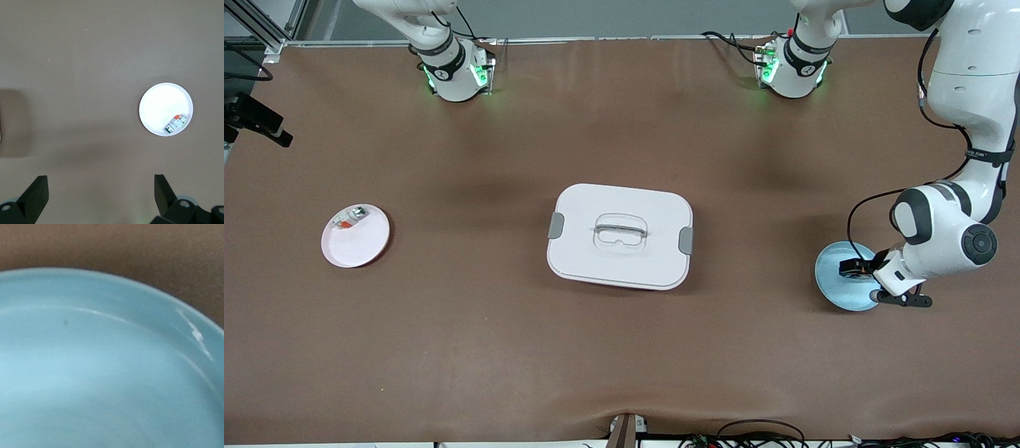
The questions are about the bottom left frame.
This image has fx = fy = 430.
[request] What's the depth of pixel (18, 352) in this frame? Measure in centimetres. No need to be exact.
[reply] 15 centimetres
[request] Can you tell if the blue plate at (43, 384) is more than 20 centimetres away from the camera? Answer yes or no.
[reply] No
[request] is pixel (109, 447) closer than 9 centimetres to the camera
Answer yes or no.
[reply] No
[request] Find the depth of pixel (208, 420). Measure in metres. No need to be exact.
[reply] 0.16 metres
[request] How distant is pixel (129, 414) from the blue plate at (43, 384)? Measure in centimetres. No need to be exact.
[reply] 3 centimetres
